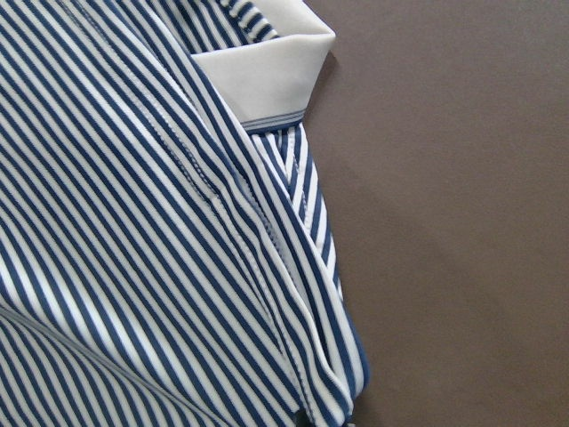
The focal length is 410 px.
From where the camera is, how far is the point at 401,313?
185mm

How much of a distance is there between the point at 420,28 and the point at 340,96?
0.049 meters

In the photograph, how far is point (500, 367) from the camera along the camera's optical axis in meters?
0.180

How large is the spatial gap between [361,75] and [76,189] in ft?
0.463

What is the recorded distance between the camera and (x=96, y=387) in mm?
187

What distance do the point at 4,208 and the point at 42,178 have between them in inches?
0.97

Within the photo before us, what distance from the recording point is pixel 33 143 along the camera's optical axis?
0.188 metres

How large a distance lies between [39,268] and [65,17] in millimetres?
115

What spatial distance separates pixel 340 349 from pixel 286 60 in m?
0.126

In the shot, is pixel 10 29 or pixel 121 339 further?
pixel 10 29

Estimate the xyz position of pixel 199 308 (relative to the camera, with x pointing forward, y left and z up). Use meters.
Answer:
(0.174, 0.036, -0.041)

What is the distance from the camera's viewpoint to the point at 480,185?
7.32 inches

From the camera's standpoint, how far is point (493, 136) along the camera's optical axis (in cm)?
18.7

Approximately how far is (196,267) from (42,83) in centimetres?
11.1

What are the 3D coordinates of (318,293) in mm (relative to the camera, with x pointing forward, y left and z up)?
(168, -14, -33)

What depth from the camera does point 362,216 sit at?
0.189 m

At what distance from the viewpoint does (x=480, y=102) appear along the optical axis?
0.618 feet

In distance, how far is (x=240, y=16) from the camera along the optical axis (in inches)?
7.43

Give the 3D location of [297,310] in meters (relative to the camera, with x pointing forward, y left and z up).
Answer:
(0.165, -0.005, -0.039)
